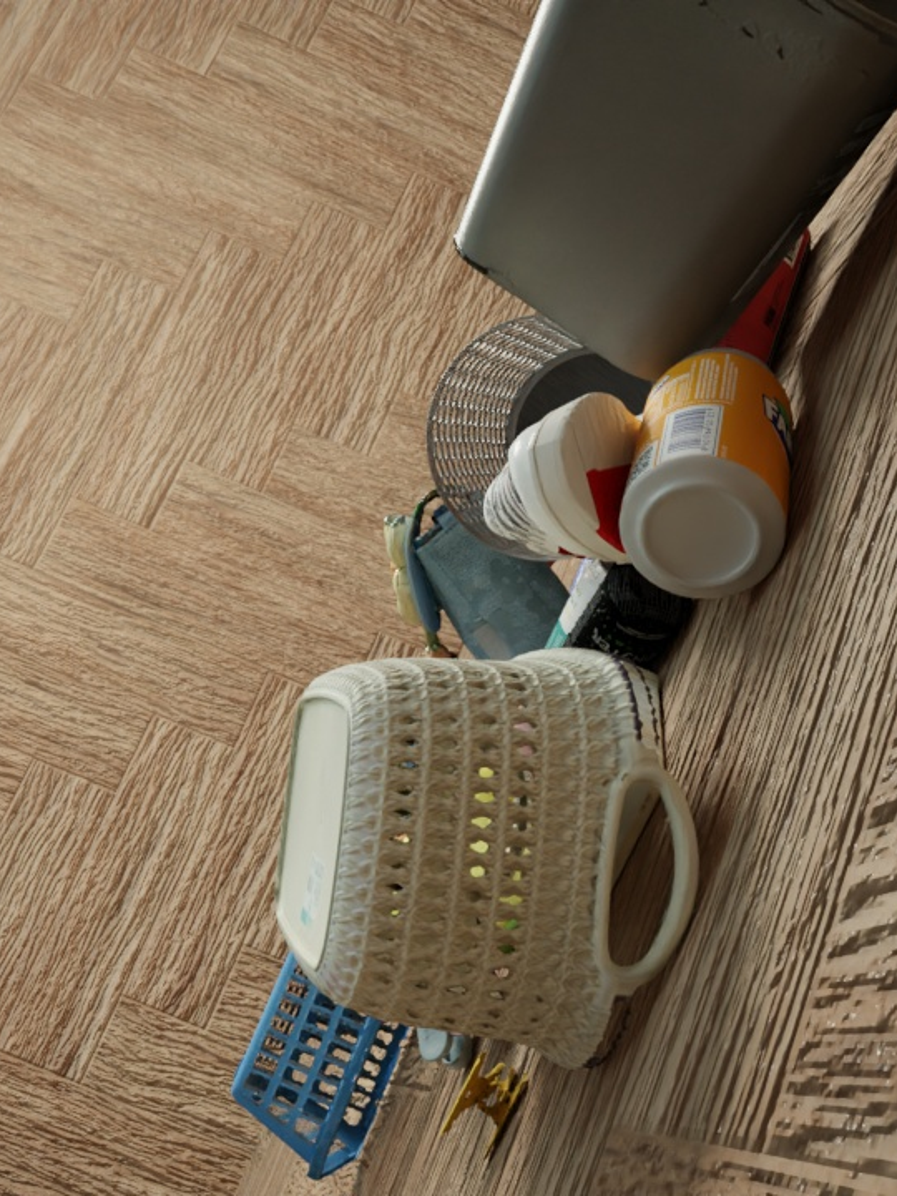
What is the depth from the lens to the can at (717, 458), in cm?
77.2
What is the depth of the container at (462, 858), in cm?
71.0
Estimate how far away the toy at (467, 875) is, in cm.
94.3
